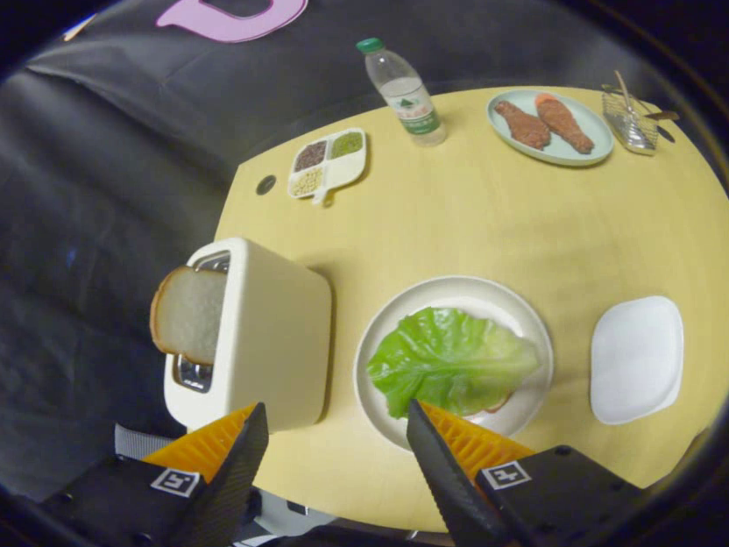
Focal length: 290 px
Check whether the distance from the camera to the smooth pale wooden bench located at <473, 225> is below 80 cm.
yes
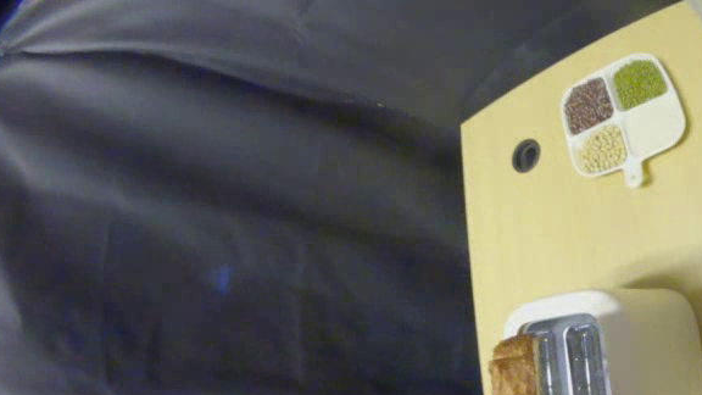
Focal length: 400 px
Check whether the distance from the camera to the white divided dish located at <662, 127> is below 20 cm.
no
